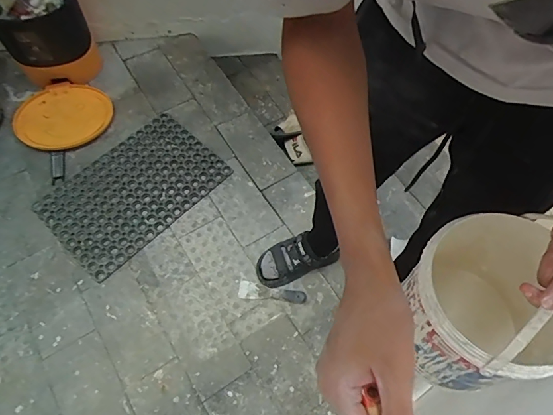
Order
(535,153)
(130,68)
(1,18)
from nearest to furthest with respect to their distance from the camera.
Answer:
(535,153) < (1,18) < (130,68)

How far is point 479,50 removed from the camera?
1.335 ft

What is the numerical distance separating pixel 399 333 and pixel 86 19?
1.600 metres

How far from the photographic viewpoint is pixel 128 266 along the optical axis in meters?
1.231

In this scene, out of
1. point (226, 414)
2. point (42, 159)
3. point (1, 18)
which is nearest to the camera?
point (226, 414)

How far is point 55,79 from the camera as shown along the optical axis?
152.8 cm

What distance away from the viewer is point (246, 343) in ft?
3.770

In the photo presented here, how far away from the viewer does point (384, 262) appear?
297 millimetres

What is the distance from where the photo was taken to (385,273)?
0.967ft

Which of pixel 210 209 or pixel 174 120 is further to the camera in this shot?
pixel 174 120

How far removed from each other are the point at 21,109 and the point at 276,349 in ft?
4.054

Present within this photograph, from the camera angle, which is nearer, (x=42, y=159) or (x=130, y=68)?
(x=42, y=159)

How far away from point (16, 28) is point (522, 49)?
1.383 m

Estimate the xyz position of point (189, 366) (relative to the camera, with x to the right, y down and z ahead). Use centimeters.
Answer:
(-23.6, 42.8, 111.0)

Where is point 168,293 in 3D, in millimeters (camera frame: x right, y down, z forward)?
(-315, 250, 1201)

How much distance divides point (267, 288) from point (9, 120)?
1.104 metres

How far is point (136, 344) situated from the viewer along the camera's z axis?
1.146 metres

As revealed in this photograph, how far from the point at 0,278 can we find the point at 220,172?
732 millimetres

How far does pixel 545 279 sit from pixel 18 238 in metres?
1.392

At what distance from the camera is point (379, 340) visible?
279 millimetres

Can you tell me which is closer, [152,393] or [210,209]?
[152,393]

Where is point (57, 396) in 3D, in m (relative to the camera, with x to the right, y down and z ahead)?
(-0.573, 0.494, 1.080)

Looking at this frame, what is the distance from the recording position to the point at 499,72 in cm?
41.0
